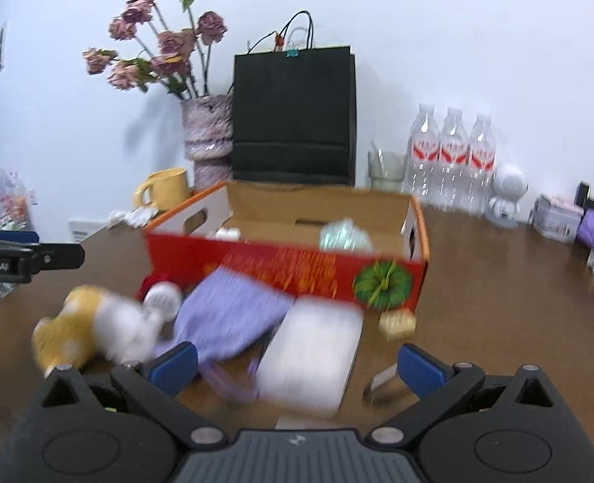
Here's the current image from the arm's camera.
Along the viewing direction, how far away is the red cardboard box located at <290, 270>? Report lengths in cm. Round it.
about 31 cm

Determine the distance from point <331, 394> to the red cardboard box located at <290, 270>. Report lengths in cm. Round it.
about 14 cm

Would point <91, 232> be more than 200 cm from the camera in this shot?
no

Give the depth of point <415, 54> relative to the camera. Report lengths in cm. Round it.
about 54 cm

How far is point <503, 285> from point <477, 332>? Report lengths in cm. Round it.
about 13 cm

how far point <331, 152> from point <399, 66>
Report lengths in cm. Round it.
about 26 cm

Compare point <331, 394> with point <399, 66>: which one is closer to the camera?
point <331, 394>

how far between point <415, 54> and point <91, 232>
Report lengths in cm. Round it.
about 129 cm

